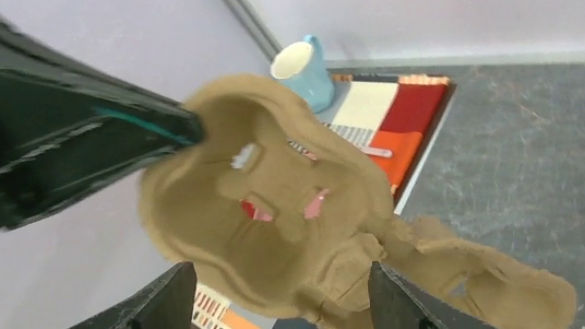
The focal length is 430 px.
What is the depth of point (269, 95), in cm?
16.5
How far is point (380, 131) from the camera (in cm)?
69.7
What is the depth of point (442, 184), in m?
0.597
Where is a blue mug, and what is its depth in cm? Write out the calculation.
Position in the image: (297, 68)
Edge pixels: (285, 48), (333, 96)
Size in the image = √((333 − 285)² + (96 − 48)²) = 68 px
Actual size ≈ 12.0 cm
Depth = focal length × actual size / size in the image = 430 × 12.0 / 68 = 75.9 cm
